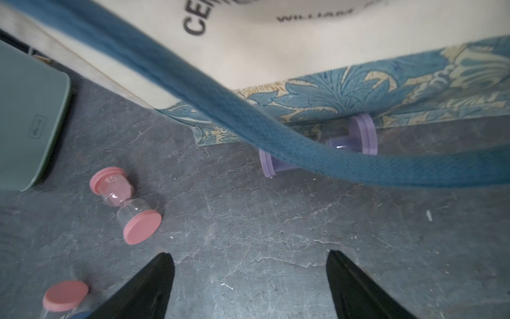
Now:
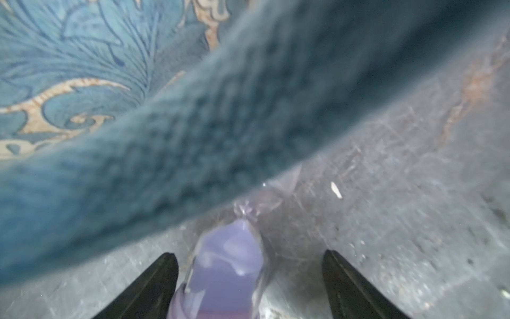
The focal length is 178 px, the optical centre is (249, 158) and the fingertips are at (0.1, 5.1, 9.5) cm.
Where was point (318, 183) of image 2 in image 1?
[418, 206]
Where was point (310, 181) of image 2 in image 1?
[413, 203]
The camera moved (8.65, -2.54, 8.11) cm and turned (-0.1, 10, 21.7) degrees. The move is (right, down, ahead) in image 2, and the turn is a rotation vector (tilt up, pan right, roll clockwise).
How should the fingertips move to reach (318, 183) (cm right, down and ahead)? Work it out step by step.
Match in image 1: (418, 206)
Lens distortion: small
Corrected for the turn = (418, 206) rotated by (0.1, -10, -21.7) degrees = (372, 148)
Parallax in x = 372 − 318 = 54 px
Pixels from centre = 372 − 249 = 123 px
Depth = (focal length × move right − pixels from centre × move ahead) / parallax = (178 × 8.65 − 123 × 8.11) / 54 = (1539.7 − 997.53) / 54 = 542.17 / 54 = 10.0 cm
Right of the camera = (x − centre x) × depth / focal length = (318 − 249) × 10.0 / 178 = 3.9 cm
Down from the camera = (y − centre y) × depth / focal length = (183 − 158) × 10.0 / 178 = 1.4 cm
Offset = (right, down, depth) − fingertips = (3.9, 1.4, 10.0) − (0.1, 5.1, 9.5) = (3.8, -3.7, 0.5) cm
Is that point where the fingertips would close? no
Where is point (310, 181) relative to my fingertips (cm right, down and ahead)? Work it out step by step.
Match in image 1: (413, 203)
Lens distortion: small
Corrected for the turn = (413, 203) rotated by (0.1, -10, -21.7) degrees = (368, 147)
Parallax in x = 368 − 310 = 58 px
Pixels from centre = 368 − 249 = 119 px
Depth = (focal length × move right − pixels from centre × move ahead) / parallax = (178 × 8.65 − 119 × 8.11) / 58 = (1539.7 − 965.09) / 58 = 574.61 / 58 = 9.9 cm
Right of the camera = (x − centre x) × depth / focal length = (310 − 249) × 9.9 / 178 = 3.4 cm
Down from the camera = (y − centre y) × depth / focal length = (181 − 158) × 9.9 / 178 = 1.3 cm
Offset = (right, down, depth) − fingertips = (3.4, 1.3, 9.9) − (0.1, 5.1, 9.5) = (3.3, -3.8, 0.4) cm
Is that point where the fingertips would close? no
